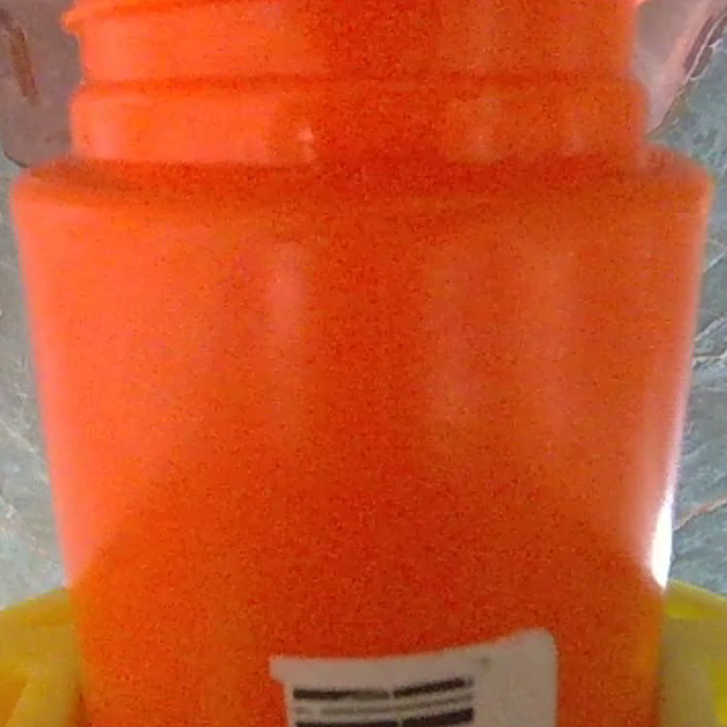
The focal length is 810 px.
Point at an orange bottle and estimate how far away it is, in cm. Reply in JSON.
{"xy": [363, 242], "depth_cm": 4.7}
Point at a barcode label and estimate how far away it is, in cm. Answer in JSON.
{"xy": [453, 725], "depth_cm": 5.7}
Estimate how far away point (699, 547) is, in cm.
20.9
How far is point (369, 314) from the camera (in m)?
0.048
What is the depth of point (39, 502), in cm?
31.4
